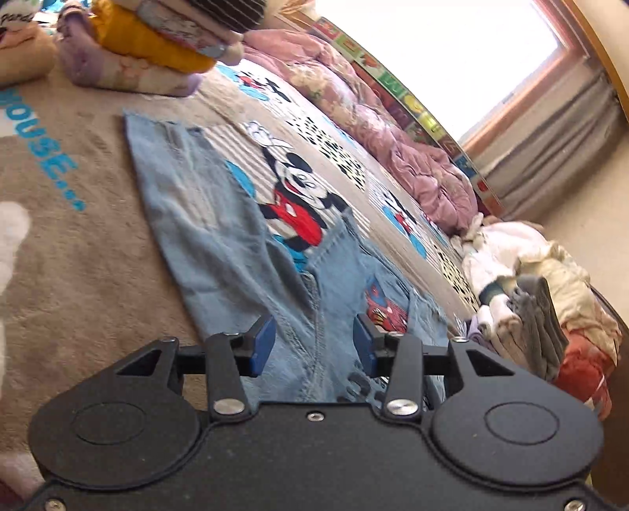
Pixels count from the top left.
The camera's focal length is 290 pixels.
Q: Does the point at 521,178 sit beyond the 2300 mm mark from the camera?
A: No
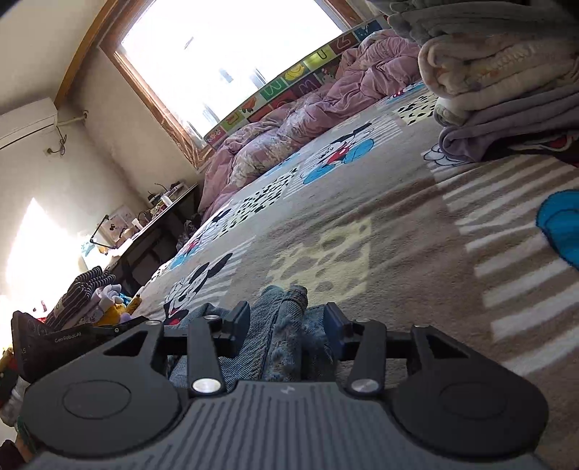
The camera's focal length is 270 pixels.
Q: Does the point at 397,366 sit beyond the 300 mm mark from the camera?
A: No
